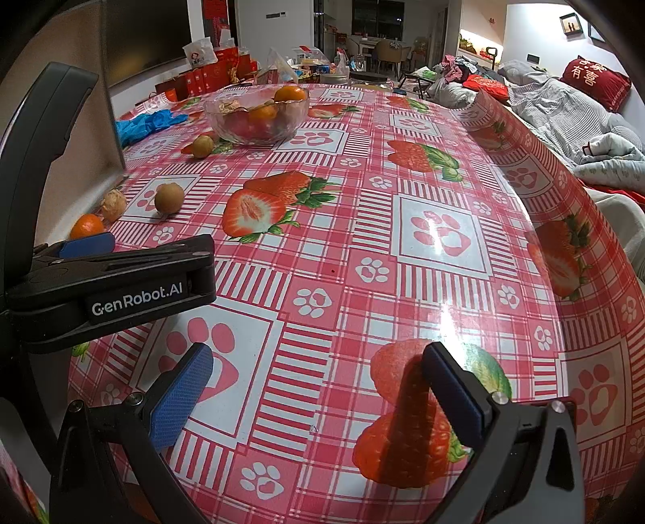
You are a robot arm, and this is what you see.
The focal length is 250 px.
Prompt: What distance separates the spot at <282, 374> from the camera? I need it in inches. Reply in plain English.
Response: The depth of the spot at <282, 374> is 4.3 inches.

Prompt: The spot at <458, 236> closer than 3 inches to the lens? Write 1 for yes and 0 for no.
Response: 0

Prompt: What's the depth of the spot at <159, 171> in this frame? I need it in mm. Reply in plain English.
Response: The spot at <159, 171> is at a depth of 229 millimetres.

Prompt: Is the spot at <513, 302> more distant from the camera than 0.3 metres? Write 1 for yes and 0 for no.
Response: 0

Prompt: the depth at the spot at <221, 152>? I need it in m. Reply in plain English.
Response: Relative to the camera, the spot at <221, 152> sits at a depth of 0.239 metres.

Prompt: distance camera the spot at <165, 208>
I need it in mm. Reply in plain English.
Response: Measured from the camera, the spot at <165, 208> is 168 millimetres away.

